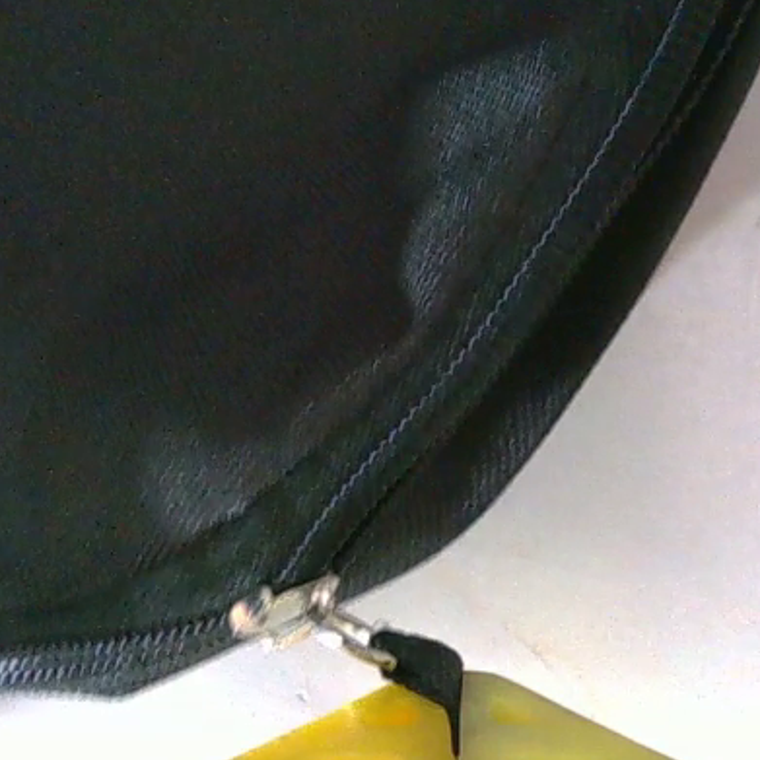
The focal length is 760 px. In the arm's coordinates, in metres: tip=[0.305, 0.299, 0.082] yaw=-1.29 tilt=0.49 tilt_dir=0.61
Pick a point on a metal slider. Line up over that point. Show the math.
Metal slider: at (286, 613)
Spot straight below the gripper: (509, 608)
Offset right in the image ~ -0.028 m
Offset up in the image ~ 0.009 m
Image right, in the arm's axes = (cos(yaw), sin(yaw)) = (cos(-1.29), sin(-1.29)) = (0.277, -0.961)
Image up, in the arm's axes = (-sin(yaw), cos(yaw)) = (0.961, 0.277)
Move = offset right * image right + offset up * image up = -0.028 * (0.277, -0.961) + 0.009 * (0.961, 0.277) = (0.001, 0.029) m
New position = tip + move = (0.305, 0.299) + (0.001, 0.029) = (0.306, 0.328) m
Distance to move = sqrt(0.001**2 + 0.029**2) = 0.029 m
Already lined up (within 0.02 m)? 0.029 >= 0.02, so no
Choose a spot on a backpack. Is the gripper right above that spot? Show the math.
Backpack: at (220, 271)
Spot straight below the gripper: (509, 608)
Offset right in the image ~ -0.057 m
Offset up in the image ~ 0.069 m
Image right, in the arm's axes = (cos(yaw), sin(yaw)) = (cos(-1.29), sin(-1.29)) = (0.277, -0.961)
Image up, in the arm's axes = (-sin(yaw), cos(yaw)) = (0.961, 0.277)
Move = offset right * image right + offset up * image up = -0.057 * (0.277, -0.961) + 0.069 * (0.961, 0.277) = (0.051, 0.074) m
New position = tip + move = (0.305, 0.299) + (0.051, 0.074) = (0.356, 0.373) m
Distance to move = sqrt(0.051**2 + 0.074**2) = 0.090 m
Lined up (within 0.02 m)? 0.090 >= 0.02, so no
